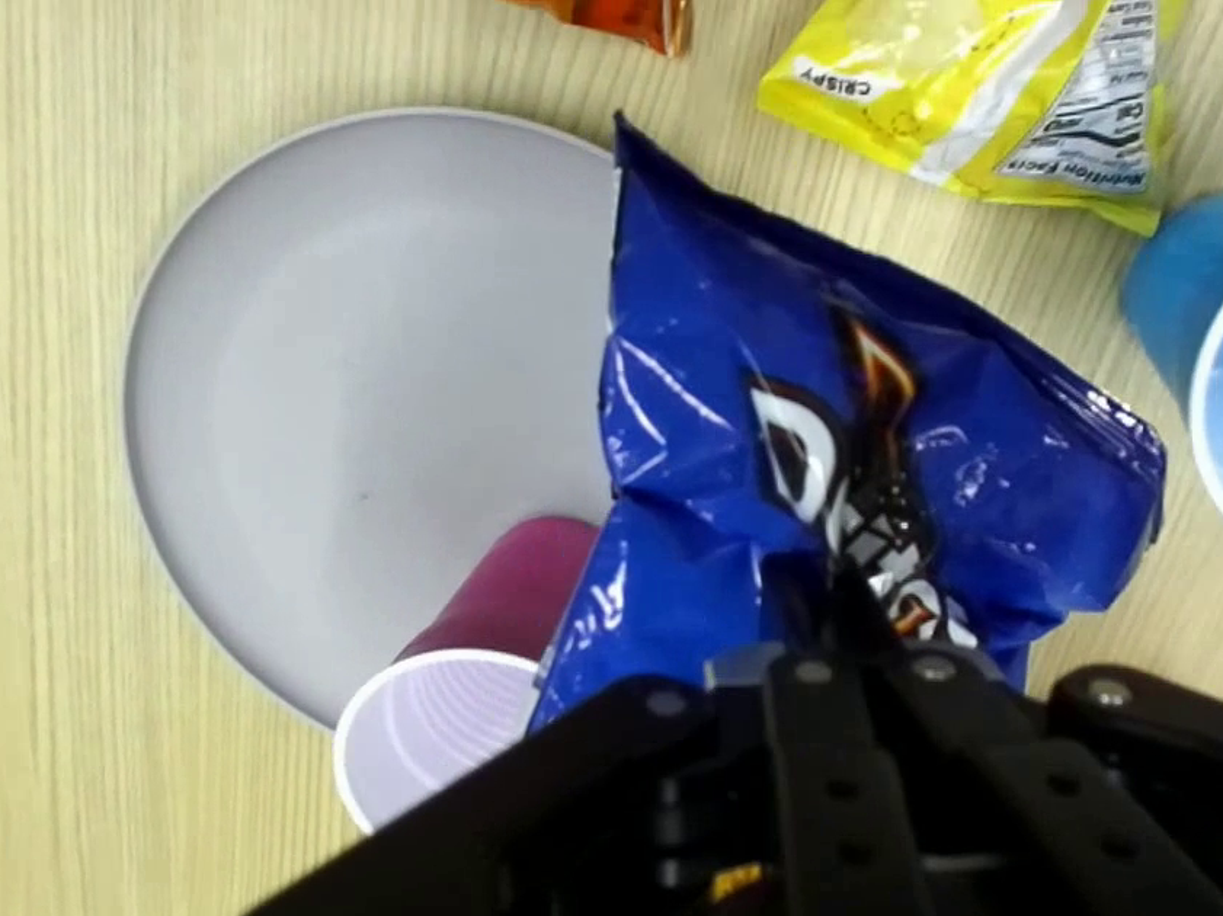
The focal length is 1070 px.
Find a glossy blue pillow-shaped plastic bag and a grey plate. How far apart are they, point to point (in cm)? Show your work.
Glossy blue pillow-shaped plastic bag: at (839, 422), depth ≈ 15.4 cm
Grey plate: at (361, 364), depth ≈ 39.9 cm
Difference in the image plane ≈ 13.6 cm
Depth difference = 39.9 − 15.4 = 24.5 cm
Total distance = √(difference in the image plane² + depth difference²) = √(13.6² + 24.5²) = 28.0 cm
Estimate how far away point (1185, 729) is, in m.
0.113
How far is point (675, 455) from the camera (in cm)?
15.7
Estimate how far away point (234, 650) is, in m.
0.433
